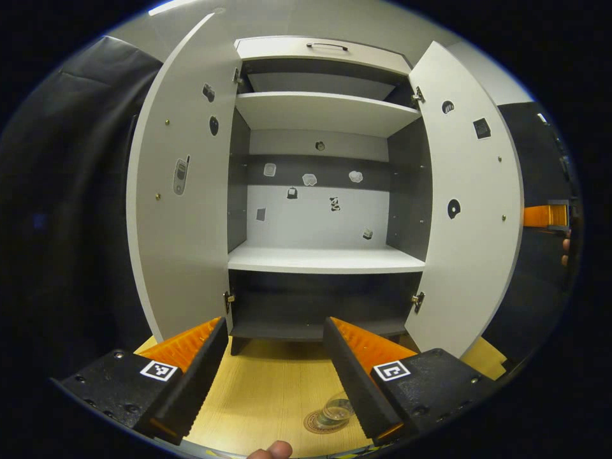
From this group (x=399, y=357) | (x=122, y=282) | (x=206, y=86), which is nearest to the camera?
(x=399, y=357)

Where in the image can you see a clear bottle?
(339,408)

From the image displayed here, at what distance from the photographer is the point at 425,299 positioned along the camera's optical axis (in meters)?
0.379

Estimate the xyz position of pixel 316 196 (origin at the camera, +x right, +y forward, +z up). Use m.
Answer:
(0.036, 0.650, 0.122)

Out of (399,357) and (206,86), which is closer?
(399,357)

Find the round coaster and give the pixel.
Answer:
(320, 424)

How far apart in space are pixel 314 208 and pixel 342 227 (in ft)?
0.390

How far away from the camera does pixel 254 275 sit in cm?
64.1

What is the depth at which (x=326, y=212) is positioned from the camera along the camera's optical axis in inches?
26.04

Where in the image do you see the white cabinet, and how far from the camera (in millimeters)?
(322, 258), 488 millimeters

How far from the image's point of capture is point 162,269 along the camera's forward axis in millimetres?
166

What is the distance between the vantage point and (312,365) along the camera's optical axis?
1.376 ft

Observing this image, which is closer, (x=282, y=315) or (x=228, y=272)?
(x=228, y=272)

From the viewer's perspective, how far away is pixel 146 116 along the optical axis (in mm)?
119

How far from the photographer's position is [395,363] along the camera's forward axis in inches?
2.70

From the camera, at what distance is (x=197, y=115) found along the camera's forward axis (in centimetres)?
21.2

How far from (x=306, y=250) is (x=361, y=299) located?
0.259 metres

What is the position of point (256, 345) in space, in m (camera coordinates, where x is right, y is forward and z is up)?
(-0.130, 0.487, -0.380)

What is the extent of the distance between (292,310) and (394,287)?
0.313 metres

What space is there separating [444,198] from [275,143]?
531mm
